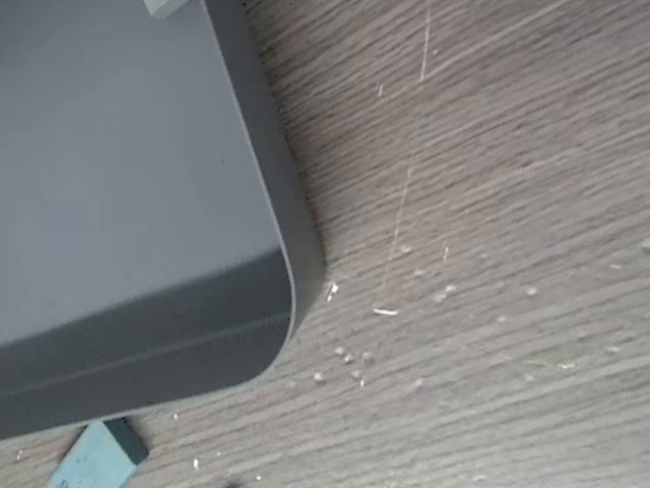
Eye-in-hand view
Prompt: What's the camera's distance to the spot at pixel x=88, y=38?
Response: Around 0.249 m.

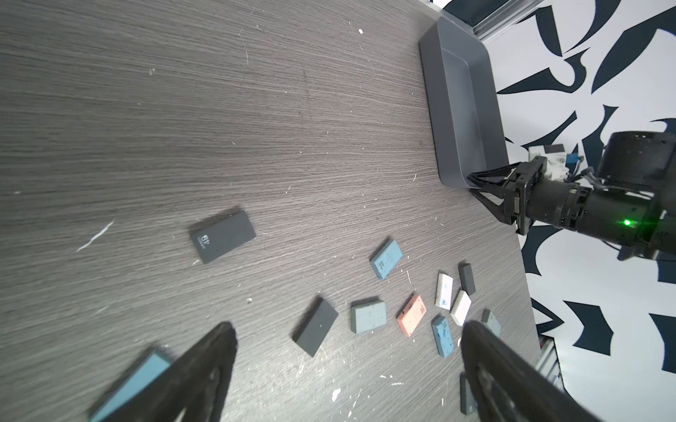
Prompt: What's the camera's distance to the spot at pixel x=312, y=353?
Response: Around 0.227 m.

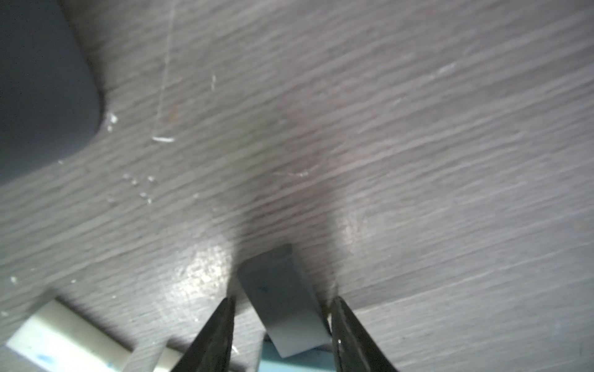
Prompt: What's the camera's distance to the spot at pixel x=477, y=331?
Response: Around 0.100 m.

